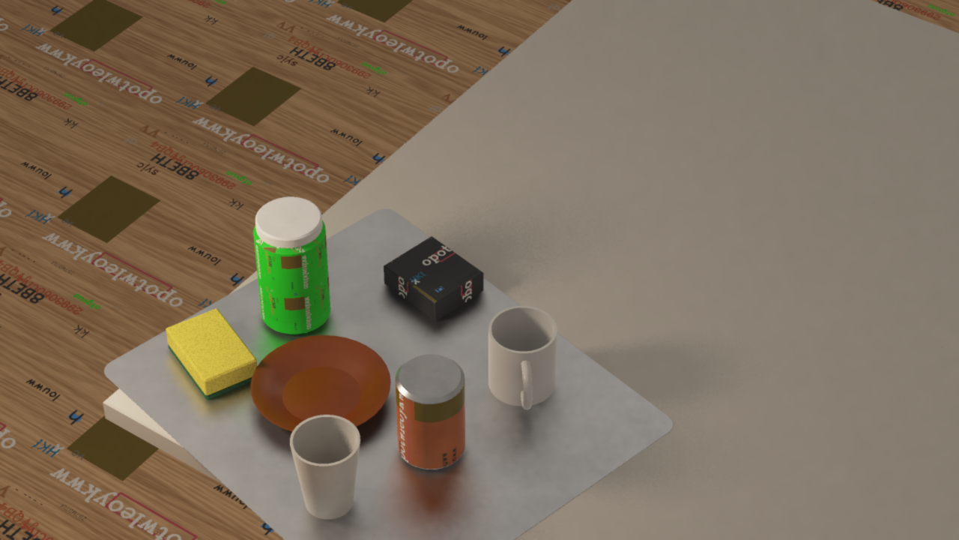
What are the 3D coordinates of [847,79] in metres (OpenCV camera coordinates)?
(0.487, -0.251, 2.887)

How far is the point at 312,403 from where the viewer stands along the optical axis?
96.02 inches

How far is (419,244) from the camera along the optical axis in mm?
2598

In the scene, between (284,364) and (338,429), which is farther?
(284,364)

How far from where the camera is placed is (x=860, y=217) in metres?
2.680

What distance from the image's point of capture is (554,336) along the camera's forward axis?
2405 mm

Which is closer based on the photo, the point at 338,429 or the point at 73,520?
the point at 338,429

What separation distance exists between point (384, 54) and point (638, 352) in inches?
70.76

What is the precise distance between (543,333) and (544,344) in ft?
0.055

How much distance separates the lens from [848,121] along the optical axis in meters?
2.820

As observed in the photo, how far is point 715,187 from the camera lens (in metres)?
2.722

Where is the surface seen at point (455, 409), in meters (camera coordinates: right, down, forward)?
(-0.025, 0.148, 2.319)

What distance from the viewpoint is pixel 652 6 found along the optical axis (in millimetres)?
3010

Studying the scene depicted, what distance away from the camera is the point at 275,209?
2.463 meters

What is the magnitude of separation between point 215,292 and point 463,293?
1.217 meters

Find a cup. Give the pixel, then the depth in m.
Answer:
[327, 463], 2.247 m

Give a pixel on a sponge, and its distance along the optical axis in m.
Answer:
[211, 353], 2.459 m

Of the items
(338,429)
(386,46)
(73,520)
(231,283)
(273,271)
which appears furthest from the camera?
(386,46)

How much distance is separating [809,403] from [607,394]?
8.91 inches
